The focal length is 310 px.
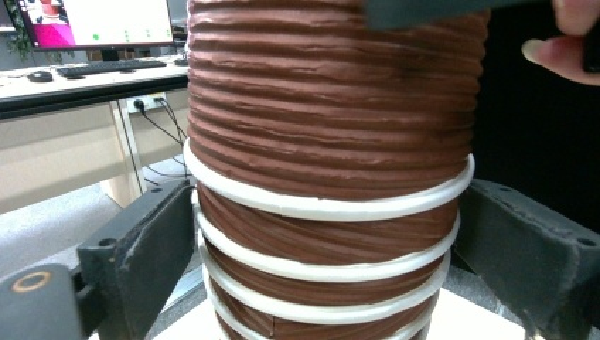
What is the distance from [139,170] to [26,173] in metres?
0.404

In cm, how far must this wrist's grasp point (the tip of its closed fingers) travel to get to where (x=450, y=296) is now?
36.5

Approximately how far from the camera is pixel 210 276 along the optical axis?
8.0cm

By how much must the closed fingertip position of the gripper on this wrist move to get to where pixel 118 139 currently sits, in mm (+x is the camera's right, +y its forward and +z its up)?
(-801, 1216, 142)

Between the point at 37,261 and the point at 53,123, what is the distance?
2.192ft

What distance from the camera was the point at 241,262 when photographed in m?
0.064

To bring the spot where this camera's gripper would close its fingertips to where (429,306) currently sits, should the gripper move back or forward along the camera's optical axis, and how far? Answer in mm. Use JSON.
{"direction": "back", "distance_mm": 35}

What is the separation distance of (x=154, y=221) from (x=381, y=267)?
0.052 m

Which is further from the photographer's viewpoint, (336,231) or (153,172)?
(153,172)

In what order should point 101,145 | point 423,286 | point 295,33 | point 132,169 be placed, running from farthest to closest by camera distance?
point 132,169
point 101,145
point 423,286
point 295,33

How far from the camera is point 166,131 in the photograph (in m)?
1.453

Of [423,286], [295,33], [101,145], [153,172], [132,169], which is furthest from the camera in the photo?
[153,172]

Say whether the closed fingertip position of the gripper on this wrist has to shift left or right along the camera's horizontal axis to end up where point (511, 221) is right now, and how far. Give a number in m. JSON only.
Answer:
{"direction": "right", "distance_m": 0.040}

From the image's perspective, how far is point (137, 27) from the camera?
1.525m

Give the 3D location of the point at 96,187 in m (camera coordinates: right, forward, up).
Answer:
(-1.281, 1.925, -0.109)

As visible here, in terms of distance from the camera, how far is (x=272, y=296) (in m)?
0.065

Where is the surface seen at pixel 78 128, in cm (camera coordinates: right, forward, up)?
(-87.6, 120.6, 16.7)

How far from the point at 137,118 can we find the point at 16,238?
89.6 centimetres

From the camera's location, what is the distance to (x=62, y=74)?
1.230 meters

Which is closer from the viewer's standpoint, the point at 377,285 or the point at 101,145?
the point at 377,285

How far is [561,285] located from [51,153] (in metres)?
1.497

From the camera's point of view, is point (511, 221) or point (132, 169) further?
point (132, 169)

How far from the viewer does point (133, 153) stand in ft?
4.548

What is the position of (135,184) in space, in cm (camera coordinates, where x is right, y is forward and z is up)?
(-78.2, 145.2, -6.9)

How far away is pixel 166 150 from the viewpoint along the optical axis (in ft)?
4.945

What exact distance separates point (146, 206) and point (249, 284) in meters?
0.034

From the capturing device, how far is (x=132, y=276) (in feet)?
0.210
